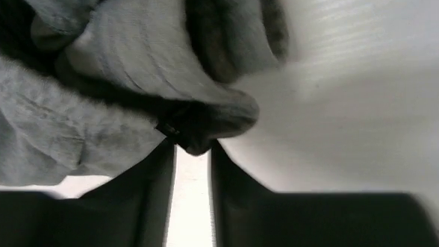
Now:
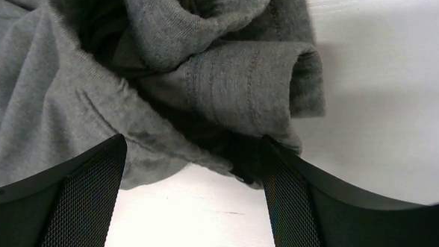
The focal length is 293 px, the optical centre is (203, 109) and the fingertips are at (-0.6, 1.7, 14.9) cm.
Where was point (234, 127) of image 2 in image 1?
[156, 92]
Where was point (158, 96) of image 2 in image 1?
[79, 67]
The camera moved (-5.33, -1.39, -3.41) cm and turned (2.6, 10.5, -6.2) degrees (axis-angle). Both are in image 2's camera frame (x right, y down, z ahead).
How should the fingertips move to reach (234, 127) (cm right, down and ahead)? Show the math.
Match in image 1: (156, 92)
Lens distortion: small
Without the rotation = (156, 92) rotated by (-2.6, -10.5, 6.2) degrees = (100, 97)
Parallax in x = 100 - 234 = -134 px
Pixels from centre = 100 - 203 = -103 px
Depth = (focal length * move right - pixels from centre * move ahead) / parallax = (293 * (-5.33) - (-103) * (-3.41)) / (-134) = (-1561.69 - 351.23) / (-134) = -1912.92 / (-134) = 14.3 cm
Right of the camera = (x - centre x) * depth / focal length = (234 - 203) * 14.3 / 293 = 1.5 cm
Down from the camera = (y - centre y) * depth / focal length = (127 - 109) * 14.3 / 293 = 0.9 cm
Offset = (right, down, depth) - fingertips = (1.5, 0.9, 14.3) - (-0.6, 1.7, 14.9) = (2.1, -0.8, -0.6) cm
Between the fingers? maybe
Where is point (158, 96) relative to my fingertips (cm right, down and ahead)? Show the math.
Match in image 1: (79, 67)
Lens distortion: small
Without the rotation = (79, 67) rotated by (-2.6, -10.5, 6.2) degrees = (16, 60)
Parallax in x = 16 - 158 = -142 px
Pixels from centre = 16 - 203 = -187 px
Depth = (focal length * move right - pixels from centre * move ahead) / parallax = (293 * (-5.33) - (-187) * (-3.41)) / (-142) = (-1561.69 - 637.67) / (-142) = -2199.36 / (-142) = 15.5 cm
Right of the camera = (x - centre x) * depth / focal length = (158 - 203) * 15.5 / 293 = -2.4 cm
Down from the camera = (y - centre y) * depth / focal length = (96 - 109) * 15.5 / 293 = -0.7 cm
Offset = (right, down, depth) - fingertips = (-2.4, -0.7, 15.5) - (-0.6, 1.7, 14.9) = (-1.8, -2.4, 0.6) cm
Between the fingers? no
